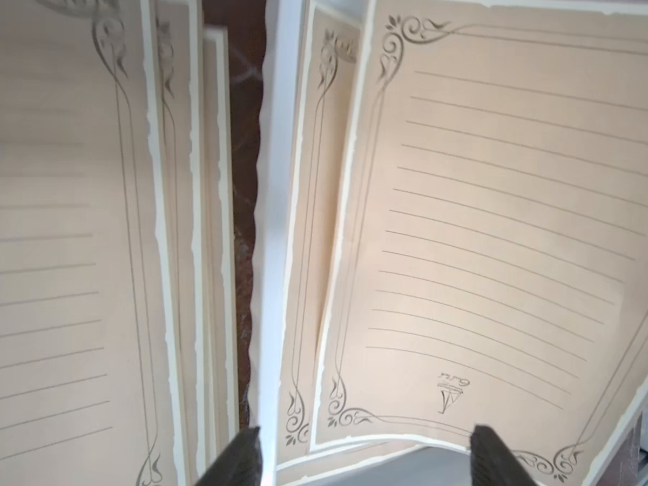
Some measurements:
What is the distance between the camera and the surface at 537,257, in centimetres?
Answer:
17
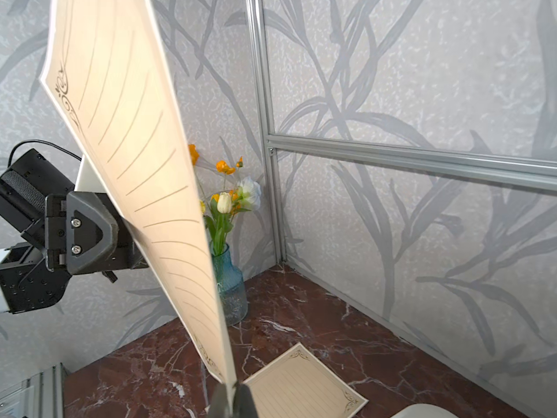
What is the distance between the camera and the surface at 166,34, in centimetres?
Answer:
68
